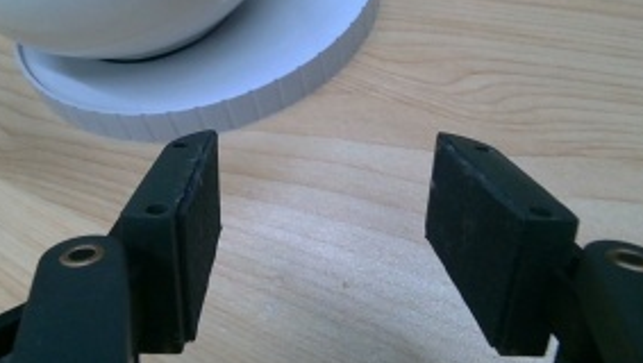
depth gap pixel x=548, y=60 vs pixel x=323, y=296 (cm) = 4.4
measured distance pixel x=323, y=296 to pixel x=119, y=132 (cm) = 10.1
sensor-to-pixel x=57, y=57 distance (cm) = 19.9
camera-to-pixel x=635, y=71 distance (cm) = 18.1
pixel x=403, y=150 depth from viewpoint (cm) = 17.1
viewer distance to pixel x=119, y=132 (cm) = 18.3
